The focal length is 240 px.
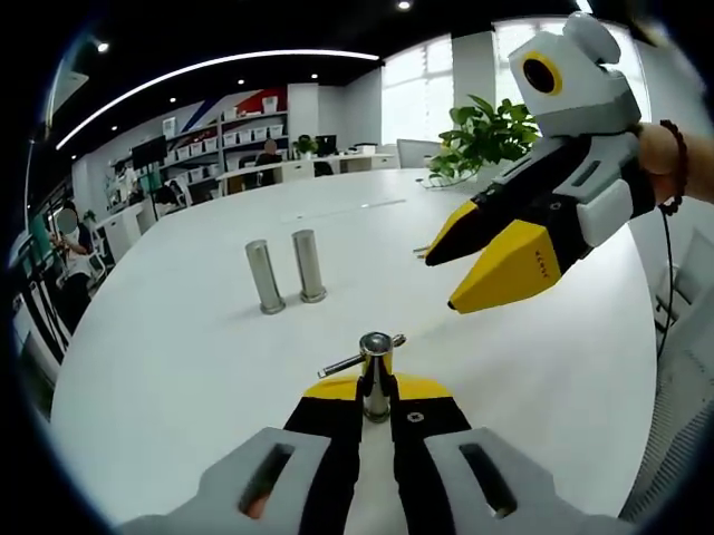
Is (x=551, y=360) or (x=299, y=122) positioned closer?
(x=551, y=360)

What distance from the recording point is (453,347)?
0.164 meters

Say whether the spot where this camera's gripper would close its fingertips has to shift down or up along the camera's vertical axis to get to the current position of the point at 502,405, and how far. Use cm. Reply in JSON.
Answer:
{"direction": "down", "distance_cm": 2.7}

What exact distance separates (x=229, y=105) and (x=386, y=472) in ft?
20.050

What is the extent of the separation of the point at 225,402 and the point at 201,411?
2.1 centimetres

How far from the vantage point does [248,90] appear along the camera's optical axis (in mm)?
3635

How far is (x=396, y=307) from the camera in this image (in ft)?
0.683

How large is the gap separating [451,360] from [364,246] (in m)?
0.203

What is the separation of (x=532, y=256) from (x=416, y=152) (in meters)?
1.792

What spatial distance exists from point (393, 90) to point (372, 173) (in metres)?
3.749

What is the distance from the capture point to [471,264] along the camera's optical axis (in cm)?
27.3

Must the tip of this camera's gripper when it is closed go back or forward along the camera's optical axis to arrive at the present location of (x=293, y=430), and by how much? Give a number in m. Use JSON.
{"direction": "back", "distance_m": 0.056}

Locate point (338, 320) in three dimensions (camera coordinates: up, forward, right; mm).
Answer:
(-41, 194, -27)

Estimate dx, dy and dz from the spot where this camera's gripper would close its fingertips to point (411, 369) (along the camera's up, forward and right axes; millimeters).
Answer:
(-8, 33, 23)

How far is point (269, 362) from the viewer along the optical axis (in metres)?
0.151

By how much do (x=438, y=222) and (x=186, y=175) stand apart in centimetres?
543.9

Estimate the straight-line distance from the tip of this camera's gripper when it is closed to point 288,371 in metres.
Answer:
0.069

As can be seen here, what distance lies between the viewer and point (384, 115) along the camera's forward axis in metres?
3.860

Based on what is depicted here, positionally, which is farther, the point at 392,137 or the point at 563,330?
the point at 392,137

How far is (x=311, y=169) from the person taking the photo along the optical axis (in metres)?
2.653

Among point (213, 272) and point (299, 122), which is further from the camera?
point (299, 122)

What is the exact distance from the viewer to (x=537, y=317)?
7.24 inches

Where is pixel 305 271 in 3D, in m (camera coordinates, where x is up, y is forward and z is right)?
(0.000, 0.202, -0.058)

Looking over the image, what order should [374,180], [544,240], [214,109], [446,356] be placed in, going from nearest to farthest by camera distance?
1. [544,240]
2. [446,356]
3. [374,180]
4. [214,109]

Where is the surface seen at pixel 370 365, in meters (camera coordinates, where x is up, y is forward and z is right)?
(-0.039, 0.093, 0.000)

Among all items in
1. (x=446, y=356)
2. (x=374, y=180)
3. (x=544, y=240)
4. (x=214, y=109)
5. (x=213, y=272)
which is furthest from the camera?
(x=214, y=109)

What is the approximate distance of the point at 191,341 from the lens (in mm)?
160
